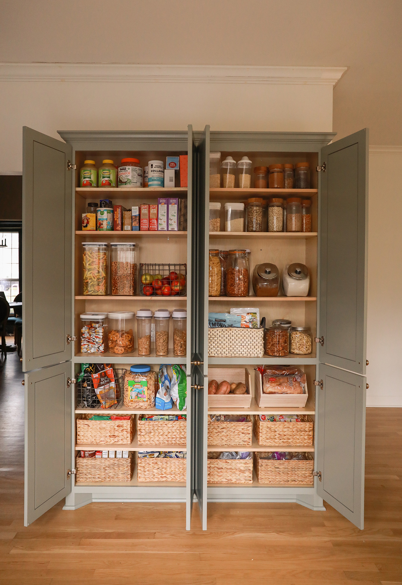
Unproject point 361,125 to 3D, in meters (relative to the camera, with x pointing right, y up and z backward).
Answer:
(1.53, 1.59, -3.53)

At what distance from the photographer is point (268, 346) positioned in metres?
2.41

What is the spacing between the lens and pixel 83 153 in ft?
7.81

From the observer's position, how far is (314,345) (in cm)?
242

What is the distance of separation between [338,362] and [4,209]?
7785 mm

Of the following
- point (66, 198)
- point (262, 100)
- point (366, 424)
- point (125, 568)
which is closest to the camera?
point (125, 568)

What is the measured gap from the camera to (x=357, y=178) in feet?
6.71

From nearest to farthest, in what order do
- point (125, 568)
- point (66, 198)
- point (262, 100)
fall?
1. point (125, 568)
2. point (66, 198)
3. point (262, 100)

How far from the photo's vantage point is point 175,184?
239 centimetres

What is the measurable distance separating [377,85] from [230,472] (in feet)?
9.80

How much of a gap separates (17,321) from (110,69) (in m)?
5.30

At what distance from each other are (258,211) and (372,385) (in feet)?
9.95

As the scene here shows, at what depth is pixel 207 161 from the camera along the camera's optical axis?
77.6 inches

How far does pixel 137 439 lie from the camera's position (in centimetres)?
241

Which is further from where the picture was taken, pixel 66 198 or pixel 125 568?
pixel 66 198

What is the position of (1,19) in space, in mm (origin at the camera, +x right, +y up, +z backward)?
(-1145, 1568, -2131)

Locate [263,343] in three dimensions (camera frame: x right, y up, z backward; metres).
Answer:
(0.40, -0.33, -2.39)

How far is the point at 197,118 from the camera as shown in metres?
2.66

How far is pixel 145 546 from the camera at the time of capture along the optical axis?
2.01 meters

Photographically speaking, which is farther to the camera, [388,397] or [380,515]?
[388,397]

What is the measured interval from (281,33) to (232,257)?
1.38m

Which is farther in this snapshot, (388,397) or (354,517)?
(388,397)

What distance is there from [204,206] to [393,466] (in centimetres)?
251
